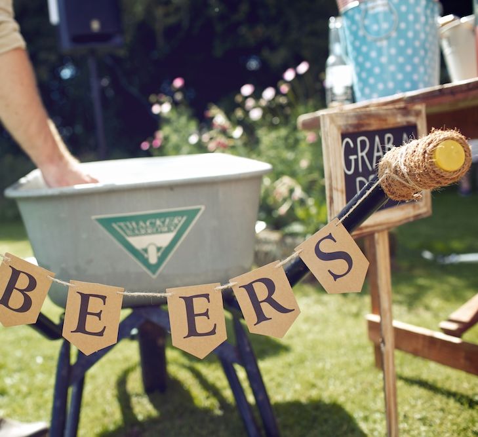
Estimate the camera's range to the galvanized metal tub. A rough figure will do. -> About 6 feet
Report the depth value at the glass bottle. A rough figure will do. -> About 7 feet
